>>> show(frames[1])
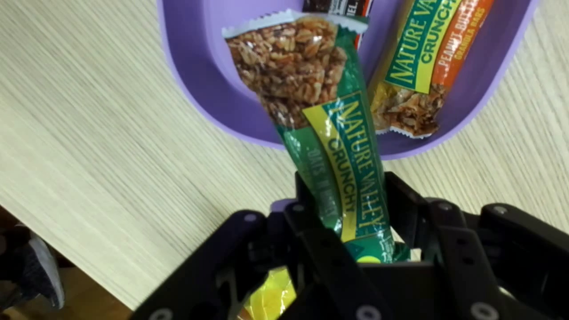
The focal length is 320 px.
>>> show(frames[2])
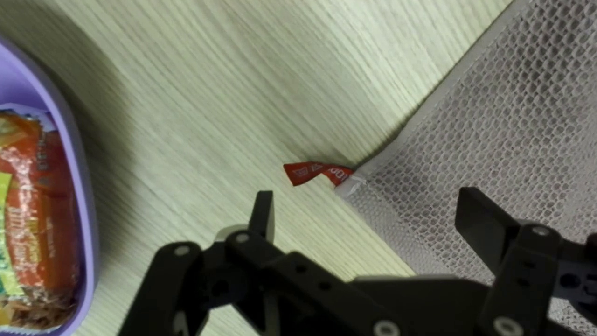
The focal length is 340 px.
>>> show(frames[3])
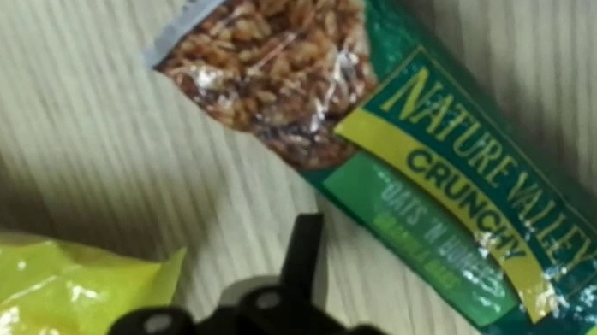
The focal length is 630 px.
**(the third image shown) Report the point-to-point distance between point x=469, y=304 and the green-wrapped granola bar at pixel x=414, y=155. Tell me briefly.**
Best guess: 40 mm.

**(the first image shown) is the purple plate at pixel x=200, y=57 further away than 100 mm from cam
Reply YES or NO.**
YES

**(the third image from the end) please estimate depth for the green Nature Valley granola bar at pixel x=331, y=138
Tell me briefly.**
Roughly 133 mm from the viewpoint.

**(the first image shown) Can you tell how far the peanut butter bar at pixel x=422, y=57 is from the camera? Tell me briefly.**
Estimated at 168 mm.

